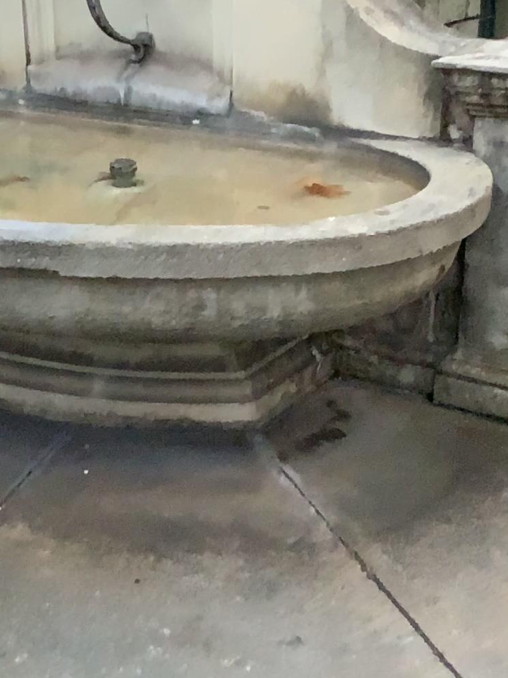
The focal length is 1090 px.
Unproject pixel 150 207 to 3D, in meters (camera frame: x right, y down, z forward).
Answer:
(-0.29, -0.37, 3.08)

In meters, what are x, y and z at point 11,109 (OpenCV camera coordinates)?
(-0.93, -0.88, 4.10)

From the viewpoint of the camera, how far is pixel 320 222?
2506 millimetres

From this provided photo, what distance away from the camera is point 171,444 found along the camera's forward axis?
316 cm

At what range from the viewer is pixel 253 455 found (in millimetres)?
3112

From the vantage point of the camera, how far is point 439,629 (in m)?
2.42

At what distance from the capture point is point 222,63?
11.7ft

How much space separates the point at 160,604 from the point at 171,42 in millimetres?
2050

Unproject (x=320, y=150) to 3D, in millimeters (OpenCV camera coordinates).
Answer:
(211, -597, 3451)

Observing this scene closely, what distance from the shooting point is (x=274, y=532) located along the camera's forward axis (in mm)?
2768

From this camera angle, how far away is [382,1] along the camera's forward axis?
10.8ft

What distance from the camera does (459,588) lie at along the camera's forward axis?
2.55 m

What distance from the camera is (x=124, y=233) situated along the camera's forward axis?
2.47m

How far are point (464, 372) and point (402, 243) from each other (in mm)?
873
